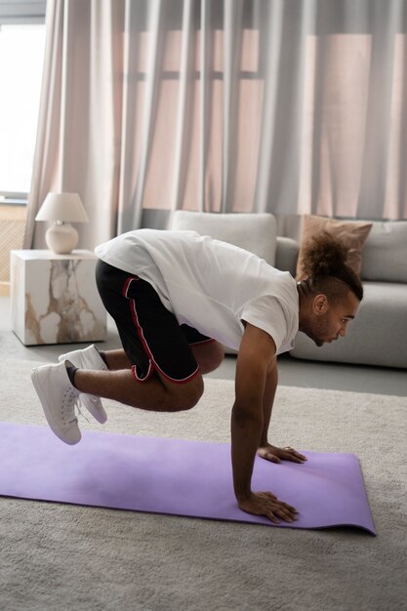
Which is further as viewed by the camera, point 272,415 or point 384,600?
point 272,415

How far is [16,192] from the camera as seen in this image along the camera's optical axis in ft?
17.0

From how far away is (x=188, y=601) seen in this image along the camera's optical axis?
133 cm

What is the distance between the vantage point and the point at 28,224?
4.66 m

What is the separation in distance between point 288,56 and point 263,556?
343 centimetres

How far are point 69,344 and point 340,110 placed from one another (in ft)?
6.97

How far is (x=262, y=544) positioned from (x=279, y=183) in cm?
305

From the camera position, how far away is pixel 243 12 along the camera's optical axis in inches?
168

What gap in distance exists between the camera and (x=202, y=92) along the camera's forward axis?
4.30 meters

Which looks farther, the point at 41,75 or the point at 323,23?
the point at 41,75

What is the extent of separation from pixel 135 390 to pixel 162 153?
9.51ft

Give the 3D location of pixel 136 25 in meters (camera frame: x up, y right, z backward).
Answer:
(1.78, -0.43, -4.42)

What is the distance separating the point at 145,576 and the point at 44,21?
442 cm

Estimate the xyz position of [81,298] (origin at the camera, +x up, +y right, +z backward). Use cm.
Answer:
(4, -63, -360)

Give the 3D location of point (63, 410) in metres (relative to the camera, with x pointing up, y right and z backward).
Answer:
(-0.30, -0.39, -1.96)

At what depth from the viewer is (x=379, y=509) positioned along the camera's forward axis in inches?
70.9

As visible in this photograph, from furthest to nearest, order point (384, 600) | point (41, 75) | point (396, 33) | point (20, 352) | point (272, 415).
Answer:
point (41, 75) > point (396, 33) > point (20, 352) > point (272, 415) > point (384, 600)

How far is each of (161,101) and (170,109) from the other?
0.25 feet

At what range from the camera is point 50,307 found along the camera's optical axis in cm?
353

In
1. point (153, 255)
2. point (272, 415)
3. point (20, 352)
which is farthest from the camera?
point (20, 352)

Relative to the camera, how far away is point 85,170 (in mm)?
4648

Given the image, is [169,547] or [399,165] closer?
[169,547]

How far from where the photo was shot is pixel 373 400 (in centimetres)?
278
